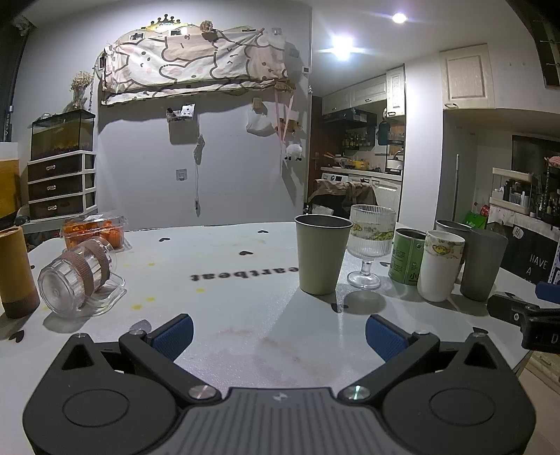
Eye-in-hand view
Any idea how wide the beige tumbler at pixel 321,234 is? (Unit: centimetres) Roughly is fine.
around 7 cm
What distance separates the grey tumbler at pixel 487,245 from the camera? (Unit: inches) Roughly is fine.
around 13 in
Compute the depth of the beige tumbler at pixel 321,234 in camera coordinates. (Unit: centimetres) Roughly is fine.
around 34 cm
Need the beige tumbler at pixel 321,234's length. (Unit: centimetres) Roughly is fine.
around 12 cm
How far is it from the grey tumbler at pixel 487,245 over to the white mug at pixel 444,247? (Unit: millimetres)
around 101 mm
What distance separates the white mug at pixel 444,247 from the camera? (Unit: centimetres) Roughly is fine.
around 32 cm
